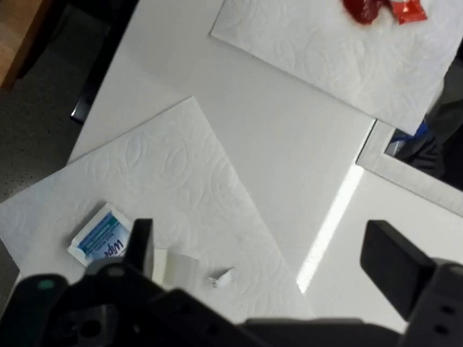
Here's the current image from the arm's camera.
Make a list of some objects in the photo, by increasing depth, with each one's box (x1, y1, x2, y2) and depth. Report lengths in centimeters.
blue white wipe packet: [68, 203, 132, 266], 29.4 cm
torn white paper scrap: [210, 267, 234, 288], 30.9 cm

